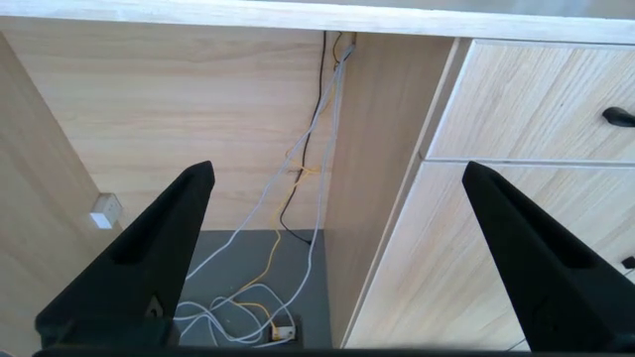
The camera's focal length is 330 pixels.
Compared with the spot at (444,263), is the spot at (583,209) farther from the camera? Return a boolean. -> False
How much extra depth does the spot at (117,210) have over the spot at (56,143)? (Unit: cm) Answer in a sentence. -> The spot at (117,210) is 20.6 centimeters farther back.
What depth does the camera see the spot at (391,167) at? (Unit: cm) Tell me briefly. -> Close to 42.7 centimeters.
